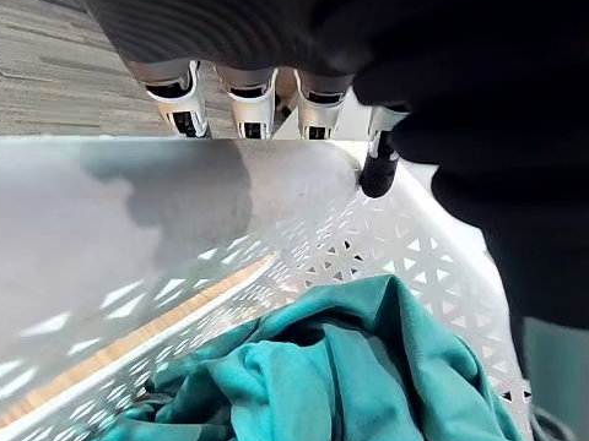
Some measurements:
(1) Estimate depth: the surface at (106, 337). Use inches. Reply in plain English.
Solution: Relative to the camera, the surface at (106, 337) sits at a depth of 3.2 inches.
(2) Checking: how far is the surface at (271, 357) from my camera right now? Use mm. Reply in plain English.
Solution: Looking through the camera, the surface at (271, 357) is about 134 millimetres away.
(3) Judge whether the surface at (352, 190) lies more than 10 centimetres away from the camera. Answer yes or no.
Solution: yes
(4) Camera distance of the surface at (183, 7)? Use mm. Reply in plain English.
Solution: The camera is separated from the surface at (183, 7) by 66 millimetres.
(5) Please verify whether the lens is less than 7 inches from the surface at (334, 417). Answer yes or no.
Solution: yes
